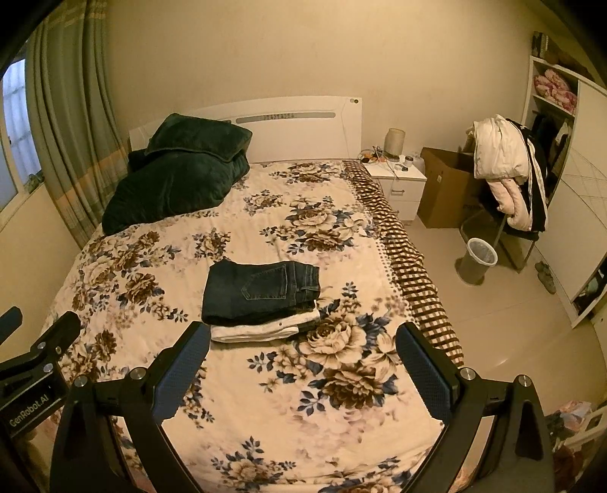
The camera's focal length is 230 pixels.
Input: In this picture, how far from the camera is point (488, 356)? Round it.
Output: 39 in
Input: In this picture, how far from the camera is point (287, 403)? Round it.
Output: 20 in
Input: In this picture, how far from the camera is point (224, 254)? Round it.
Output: 36 in
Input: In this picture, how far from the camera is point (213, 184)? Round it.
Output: 45 in
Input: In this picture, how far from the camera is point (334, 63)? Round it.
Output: 47 in
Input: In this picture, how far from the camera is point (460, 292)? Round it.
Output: 52 in
